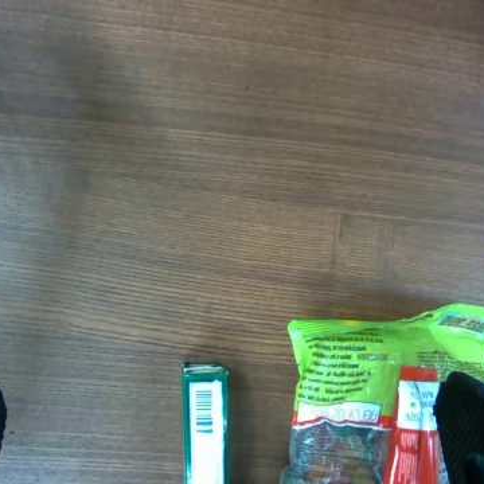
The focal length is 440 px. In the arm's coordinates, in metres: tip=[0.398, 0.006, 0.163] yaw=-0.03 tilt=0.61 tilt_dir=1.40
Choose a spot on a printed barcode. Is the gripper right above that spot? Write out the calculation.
Printed barcode: pixel (202, 409)
Where the gripper would land: (194, 338)
Gap right in the image ≈ 0.004 m
Gap up in the image ≈ -0.034 m
Image right, in the arm's axes = (cos(yaw), sin(yaw)) = (cos(-0.03), sin(-0.03)) = (1.000, -0.030)
Image up, in the arm's axes = (-sin(yaw), cos(yaw)) = (0.030, 1.000)
Move = gap right · image right + gap up · image up = 0.004 · (1.000, -0.030) + (-0.034) · (0.030, 1.000) = (0.003, -0.034) m
New position = tip + move = (0.398, 0.006) + (0.003, -0.034) = (0.401, -0.028) m
Distance to move = √(0.003² + (-0.034)²) = 0.034 m
Lined up (within 0.02 m)? 0.034 ≥ 0.02, so no
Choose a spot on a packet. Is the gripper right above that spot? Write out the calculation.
Packet: pixel (351, 354)
Where the gripper would land: (194, 338)
Gap right in the image ≈ 0.085 m
Gap up in the image ≈ -0.006 m
Image right, in the arm's axes = (cos(yaw), sin(yaw)) = (cos(-0.03), sin(-0.03)) = (1.000, -0.030)
Image up, in the arm's axes = (-sin(yaw), cos(yaw)) = (0.030, 1.000)
Move = gap right · image right + gap up · image up = 0.085 · (1.000, -0.030) + (-0.006) · (0.030, 1.000) = (0.085, -0.009) m
New position = tip + move = (0.398, 0.006) + (0.085, -0.009) = (0.483, -0.003) m
Distance to move = √(0.085² + (-0.009)²) = 0.085 m
Lined up (within 0.02 m)? 0.085 ≥ 0.02, so no
